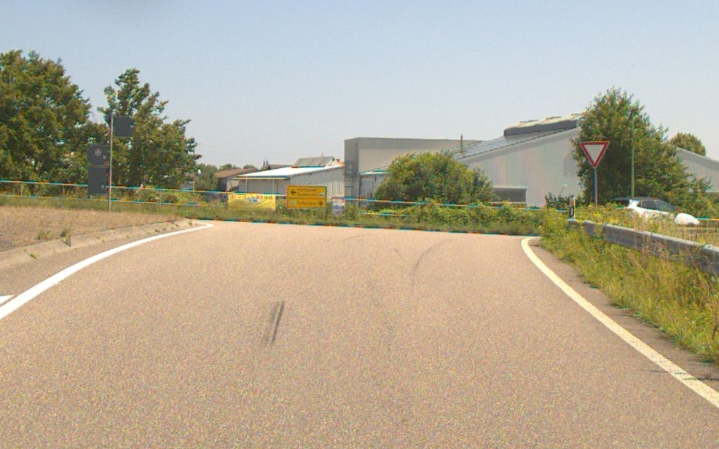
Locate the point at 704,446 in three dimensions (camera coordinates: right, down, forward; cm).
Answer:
(190, 117, 663)

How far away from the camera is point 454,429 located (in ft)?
22.3

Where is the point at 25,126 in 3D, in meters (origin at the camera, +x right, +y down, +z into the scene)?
(-15.16, -4.22, 52.92)

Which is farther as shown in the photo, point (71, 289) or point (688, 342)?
point (71, 289)

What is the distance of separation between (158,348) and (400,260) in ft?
30.6

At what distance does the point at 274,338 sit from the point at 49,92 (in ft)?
155

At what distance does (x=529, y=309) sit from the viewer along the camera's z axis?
12648 millimetres

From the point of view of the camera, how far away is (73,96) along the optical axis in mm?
55012

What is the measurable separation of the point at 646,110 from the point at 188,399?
53.5 meters

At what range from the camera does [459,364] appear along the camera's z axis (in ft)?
29.3

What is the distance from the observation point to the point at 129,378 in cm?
793

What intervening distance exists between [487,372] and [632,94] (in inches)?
2067

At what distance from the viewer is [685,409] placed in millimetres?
7664

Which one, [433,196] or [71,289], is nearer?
[71,289]

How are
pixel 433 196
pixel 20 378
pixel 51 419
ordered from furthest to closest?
pixel 433 196
pixel 20 378
pixel 51 419

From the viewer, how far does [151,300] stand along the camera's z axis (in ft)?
38.1

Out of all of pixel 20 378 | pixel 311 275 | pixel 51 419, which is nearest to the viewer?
pixel 51 419

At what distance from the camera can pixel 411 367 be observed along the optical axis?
871 cm

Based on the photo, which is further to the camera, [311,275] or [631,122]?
[631,122]

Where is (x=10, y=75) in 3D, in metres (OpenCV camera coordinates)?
(-16.25, -6.62, 54.06)

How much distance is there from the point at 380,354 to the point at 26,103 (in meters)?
47.3

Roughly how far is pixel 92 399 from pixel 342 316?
13.5 ft

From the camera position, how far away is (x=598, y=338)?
35.3 ft
